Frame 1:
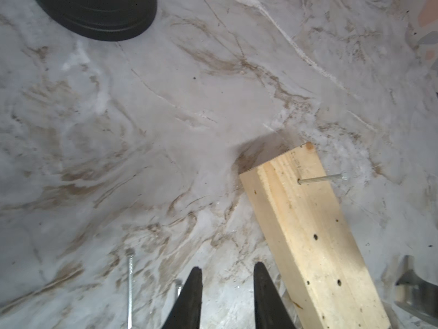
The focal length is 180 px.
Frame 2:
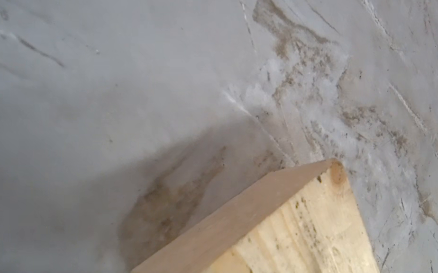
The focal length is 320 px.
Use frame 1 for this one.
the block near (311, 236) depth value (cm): 17.3
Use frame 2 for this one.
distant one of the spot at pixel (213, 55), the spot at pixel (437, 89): spot at pixel (437, 89)
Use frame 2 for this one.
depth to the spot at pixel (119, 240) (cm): 10.2
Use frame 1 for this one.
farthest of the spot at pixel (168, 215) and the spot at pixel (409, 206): spot at pixel (409, 206)
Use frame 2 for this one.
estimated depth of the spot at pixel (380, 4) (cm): 25.0
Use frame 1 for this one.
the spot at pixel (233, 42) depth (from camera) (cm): 24.0
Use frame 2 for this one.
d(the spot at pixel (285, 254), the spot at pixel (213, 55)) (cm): 8.5
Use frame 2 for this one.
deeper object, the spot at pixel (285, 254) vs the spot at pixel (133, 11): spot at pixel (133, 11)
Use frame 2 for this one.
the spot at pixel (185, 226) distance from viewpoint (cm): 11.6
